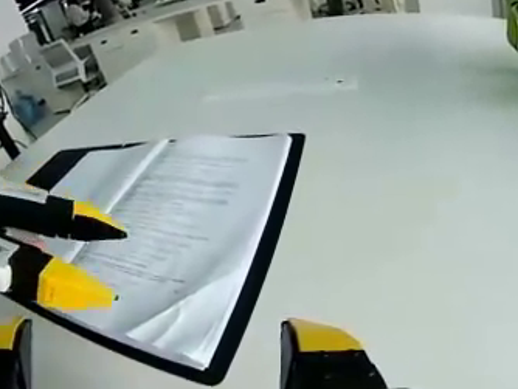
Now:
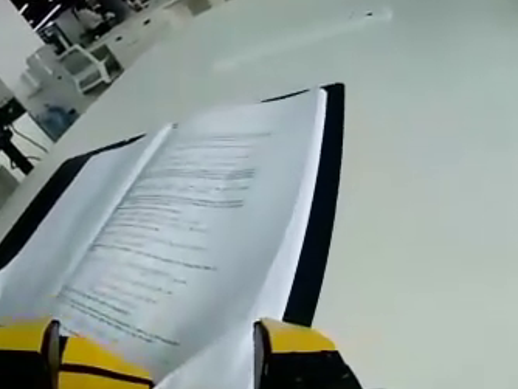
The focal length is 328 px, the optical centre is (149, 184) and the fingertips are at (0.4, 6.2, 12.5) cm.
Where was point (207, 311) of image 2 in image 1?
[201, 268]
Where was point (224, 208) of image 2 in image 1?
[213, 204]
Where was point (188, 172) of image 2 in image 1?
[187, 179]
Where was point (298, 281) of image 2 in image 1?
[255, 262]
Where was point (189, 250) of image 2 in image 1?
[190, 228]
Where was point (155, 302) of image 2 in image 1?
[163, 259]
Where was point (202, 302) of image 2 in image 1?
[198, 262]
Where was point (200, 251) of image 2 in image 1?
[198, 230]
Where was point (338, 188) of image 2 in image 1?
[287, 210]
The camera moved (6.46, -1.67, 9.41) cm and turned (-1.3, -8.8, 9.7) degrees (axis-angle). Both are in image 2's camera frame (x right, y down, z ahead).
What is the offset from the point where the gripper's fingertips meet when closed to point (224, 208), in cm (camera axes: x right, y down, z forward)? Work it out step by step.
Match in image 1: (213, 204)
Lens distortion: small
Without the rotation = (213, 204) rotated by (1.3, 8.8, -9.7) degrees = (269, 181)
Disparity in x = 269 - 224 = 45 px
Pixels from centre = 269 - 149 = 120 px
Depth = (focal length × move right - pixels from centre × move ahead) / disparity = (328 × 6.46 - 120 × 9.41) / 45 = (2118.88 - 1129.2) / 45 = 989.68 / 45 = 22.0 cm
Right of the camera = (x - centre x) × depth / focal length = (224 - 149) × 22.0 / 328 = 5.0 cm
Down from the camera = (y - centre y) × depth / focal length = (208 - 184) × 22.0 / 328 = 1.6 cm
From the fingertips = (right, down, depth) - fingertips = (5.0, 1.6, 22.0) - (0.4, 6.2, 12.5) = (4.6, -4.6, 9.5) cm
Between the fingers? no
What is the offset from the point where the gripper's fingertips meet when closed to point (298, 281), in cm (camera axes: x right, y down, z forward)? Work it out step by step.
Match in image 1: (255, 262)
Lens distortion: too large to triangulate
Depth ≈ 15.5 cm
Right of the camera ≈ 7.9 cm
Down from the camera ≈ 5.1 cm
From the fingertips = (right, down, depth) - fingertips = (7.9, 5.1, 15.5) - (0.4, 6.2, 12.5) = (7.5, -1.1, 3.0) cm
Between the fingers? no
